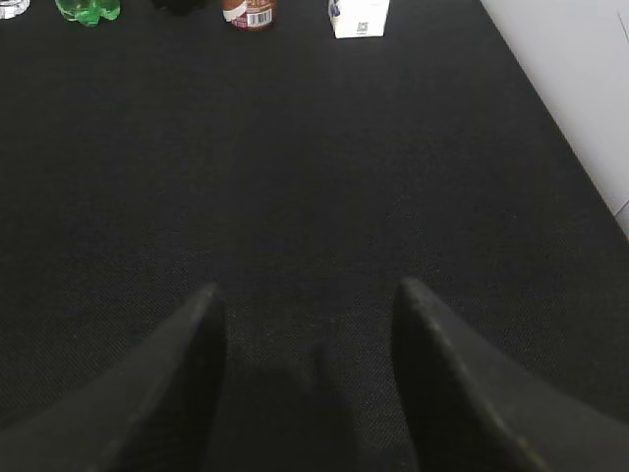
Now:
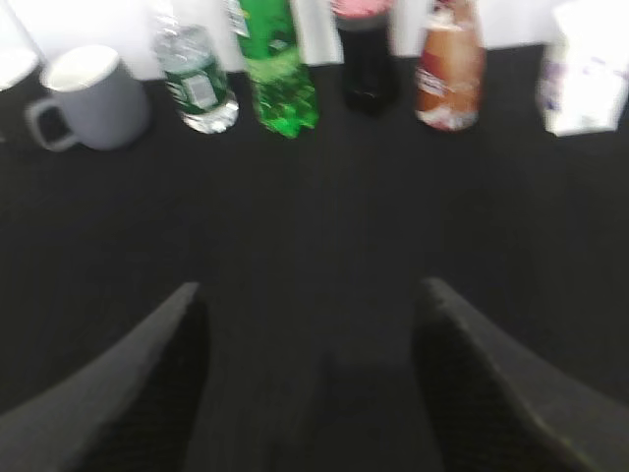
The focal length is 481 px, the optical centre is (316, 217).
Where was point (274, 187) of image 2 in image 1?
[71, 69]
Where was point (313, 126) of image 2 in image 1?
[114, 17]
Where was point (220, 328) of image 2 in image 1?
[5, 190]
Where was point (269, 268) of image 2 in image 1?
[63, 138]
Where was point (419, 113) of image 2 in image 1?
[224, 12]
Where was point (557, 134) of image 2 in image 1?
[338, 36]
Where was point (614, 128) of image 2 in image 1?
[381, 34]
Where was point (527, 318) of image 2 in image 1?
[306, 167]
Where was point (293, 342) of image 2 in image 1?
[87, 197]
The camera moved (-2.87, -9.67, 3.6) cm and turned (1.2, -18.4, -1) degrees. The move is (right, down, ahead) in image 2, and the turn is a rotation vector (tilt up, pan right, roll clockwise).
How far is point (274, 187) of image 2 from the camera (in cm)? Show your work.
Same point in image 1: (71, 69)
Lens distortion: small
Without the rotation = (71, 69) rotated by (-1.2, 18.4, 1) degrees = (246, 91)
Shift in y = 91 - 187 = -96 px
Pixels from centre = 91 - 217 = -126 px
Depth = (focal length * move down - pixels from centre * move ahead) / shift = (481 * (-9.67) - (-126) * 3.6) / (-96) = (-4651.27 - (-453.6)) / (-96) = -4197.67 / (-96) = 43.7 cm
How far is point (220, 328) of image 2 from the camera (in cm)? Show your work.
Same point in image 1: (5, 190)
Lens distortion: small
Without the rotation = (5, 190) rotated by (-1.2, 18.4, 1) degrees = (192, 200)
Shift in y = 200 - 328 = -128 px
Pixels from centre = 200 - 217 = -17 px
Depth = (focal length * move down - pixels from centre * move ahead) / shift = (481 * (-9.67) - (-17) * 3.6) / (-128) = (-4651.27 - (-61.2)) / (-128) = -4590.07 / (-128) = 35.9 cm
